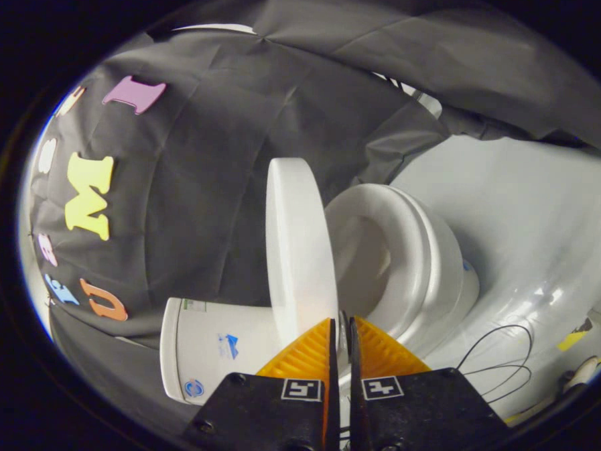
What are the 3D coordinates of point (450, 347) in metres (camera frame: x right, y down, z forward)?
(0.375, 0.372, 0.372)

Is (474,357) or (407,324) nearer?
(407,324)

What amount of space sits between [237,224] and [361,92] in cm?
79.8

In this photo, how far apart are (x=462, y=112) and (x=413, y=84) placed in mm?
284

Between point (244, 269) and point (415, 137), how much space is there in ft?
3.392

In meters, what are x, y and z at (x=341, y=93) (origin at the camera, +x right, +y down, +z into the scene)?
(0.122, -0.573, 0.655)

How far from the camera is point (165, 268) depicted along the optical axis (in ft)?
2.805

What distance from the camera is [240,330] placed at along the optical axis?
0.471 meters

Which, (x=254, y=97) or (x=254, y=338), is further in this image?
(x=254, y=97)

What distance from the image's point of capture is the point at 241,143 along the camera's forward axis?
80.4cm

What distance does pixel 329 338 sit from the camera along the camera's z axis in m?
0.108

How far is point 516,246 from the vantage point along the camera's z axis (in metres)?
0.325

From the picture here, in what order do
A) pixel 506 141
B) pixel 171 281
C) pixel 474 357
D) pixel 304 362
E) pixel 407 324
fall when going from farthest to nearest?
1. pixel 171 281
2. pixel 506 141
3. pixel 474 357
4. pixel 407 324
5. pixel 304 362

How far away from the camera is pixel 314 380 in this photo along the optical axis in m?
0.064

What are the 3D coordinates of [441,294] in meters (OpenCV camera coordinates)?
(0.151, 0.087, 0.188)

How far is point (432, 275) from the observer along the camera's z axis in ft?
0.626

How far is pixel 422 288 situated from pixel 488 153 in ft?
2.216

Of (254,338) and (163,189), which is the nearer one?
(254,338)

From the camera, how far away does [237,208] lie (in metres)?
0.911

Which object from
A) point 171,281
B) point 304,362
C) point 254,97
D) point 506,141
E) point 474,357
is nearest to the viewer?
point 304,362

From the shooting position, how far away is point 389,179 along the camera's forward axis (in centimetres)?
92.5

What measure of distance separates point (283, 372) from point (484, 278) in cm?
56.8

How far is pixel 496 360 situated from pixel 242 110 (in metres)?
1.223
